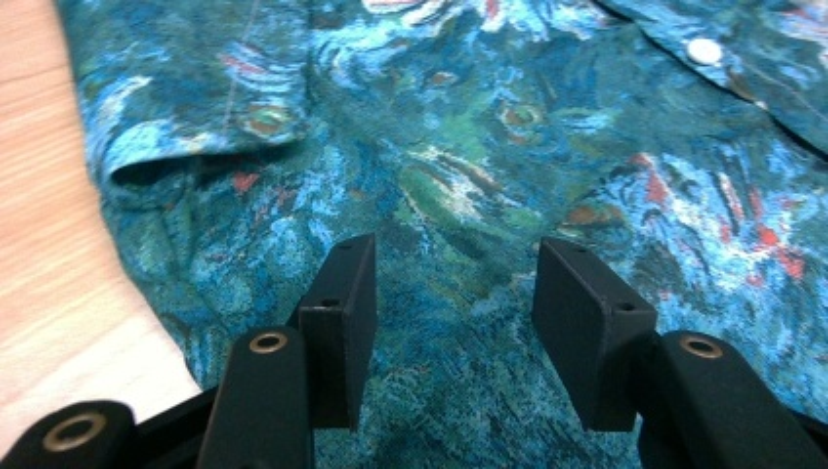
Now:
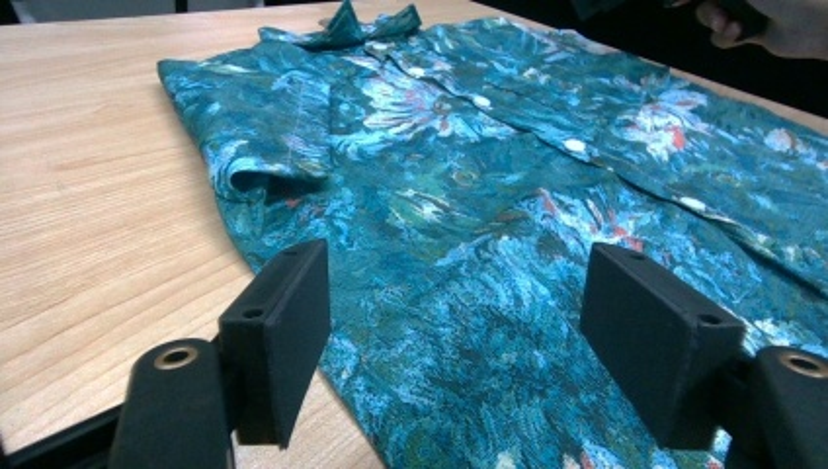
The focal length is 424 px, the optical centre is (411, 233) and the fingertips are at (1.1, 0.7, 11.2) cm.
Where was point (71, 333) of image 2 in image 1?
out of view
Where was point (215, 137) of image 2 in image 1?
[95, 68]
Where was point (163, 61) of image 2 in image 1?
out of view
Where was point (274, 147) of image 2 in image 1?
[202, 85]
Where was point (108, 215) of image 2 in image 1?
out of view
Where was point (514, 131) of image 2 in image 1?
[605, 19]
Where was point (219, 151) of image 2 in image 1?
[97, 104]
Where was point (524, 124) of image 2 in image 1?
[622, 3]
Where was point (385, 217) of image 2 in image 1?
[393, 209]
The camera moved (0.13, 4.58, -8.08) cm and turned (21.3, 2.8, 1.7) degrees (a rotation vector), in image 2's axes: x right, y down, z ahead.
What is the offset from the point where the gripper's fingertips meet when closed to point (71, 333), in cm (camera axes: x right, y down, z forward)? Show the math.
In image 1: out of view, so can't triangulate
Estimated depth: about 13.5 cm
Right of the camera: about -11.0 cm
Down from the camera: about 3.2 cm
Offset = (right, down, depth) - fingertips = (-11.0, 3.2, 13.5) - (1.1, 0.7, 11.2) = (-12.1, 2.5, 2.3) cm
Between the fingers? no
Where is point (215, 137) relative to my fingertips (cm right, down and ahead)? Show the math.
In image 1: (95, 68)
Lens distortion: small
Corrected for the turn = (95, 68) rotated by (-21.3, -2.8, -1.7) degrees = (82, 240)
Parallax in x = 82 - 215 = -133 px
Pixels from centre = 82 - 411 = -329 px
Depth = (focal length * move right - pixels from centre * move ahead) / parallax = (424 * 0.13 - (-329) * (-8.08)) / (-133) = (55.12 - 2658.32) / (-133) = -2603.2 / (-133) = 19.6 cm
Right of the camera = (x - centre x) * depth / focal length = (215 - 411) * 19.6 / 424 = -9.1 cm
Down from the camera = (y - centre y) * depth / focal length = (137 - 233) * 19.6 / 424 = -4.4 cm
Offset = (right, down, depth) - fingertips = (-9.1, -4.4, 19.6) - (1.1, 0.7, 11.2) = (-10.2, -5.1, 8.4) cm
Between the fingers? no
